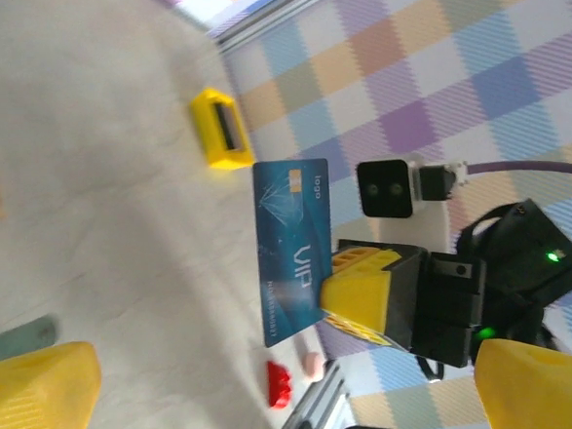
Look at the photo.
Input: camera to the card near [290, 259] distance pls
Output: 18.3 cm.
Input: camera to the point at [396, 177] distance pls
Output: 25.7 cm.
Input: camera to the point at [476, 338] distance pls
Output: 31.7 cm.
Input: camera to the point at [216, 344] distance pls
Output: 47.7 cm.
